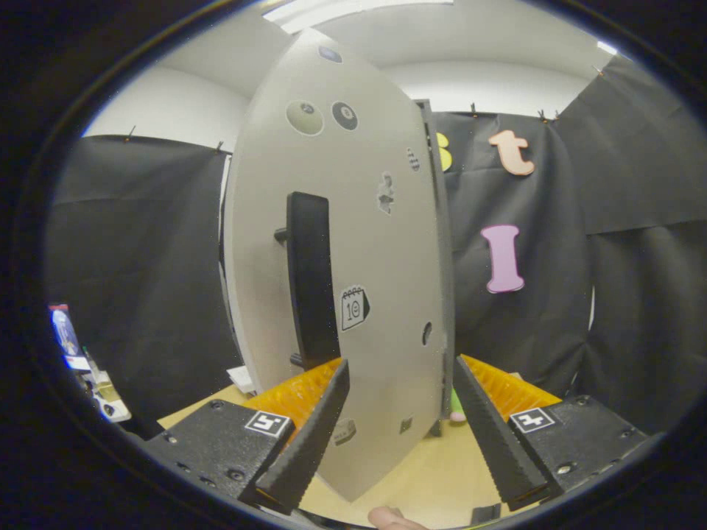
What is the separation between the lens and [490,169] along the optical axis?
0.84m

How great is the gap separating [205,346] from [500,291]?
1364 mm

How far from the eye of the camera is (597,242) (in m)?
0.60

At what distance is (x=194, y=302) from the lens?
942 millimetres

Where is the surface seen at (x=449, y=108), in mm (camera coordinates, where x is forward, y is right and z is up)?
(888, 429, 910)

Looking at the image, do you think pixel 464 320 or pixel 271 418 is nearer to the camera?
pixel 271 418

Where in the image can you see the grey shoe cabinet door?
(370, 244)

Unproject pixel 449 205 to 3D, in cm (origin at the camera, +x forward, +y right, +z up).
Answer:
(90.6, 38.5, 28.8)

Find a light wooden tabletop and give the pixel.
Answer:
(430, 478)

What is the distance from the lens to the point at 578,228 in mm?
694

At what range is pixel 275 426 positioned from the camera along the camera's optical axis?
0.222 feet

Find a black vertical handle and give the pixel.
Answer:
[312,275]

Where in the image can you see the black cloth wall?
(650, 294)

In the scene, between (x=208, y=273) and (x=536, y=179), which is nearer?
(x=536, y=179)

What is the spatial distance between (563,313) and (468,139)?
1.01 meters

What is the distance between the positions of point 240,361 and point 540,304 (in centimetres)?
147.0

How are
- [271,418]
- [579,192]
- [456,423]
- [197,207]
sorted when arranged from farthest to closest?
[197,207]
[579,192]
[456,423]
[271,418]

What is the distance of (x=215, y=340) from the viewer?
3.237 feet

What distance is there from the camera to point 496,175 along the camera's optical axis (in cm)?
82.9

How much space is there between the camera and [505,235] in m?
0.83

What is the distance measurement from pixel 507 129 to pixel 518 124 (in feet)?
0.27
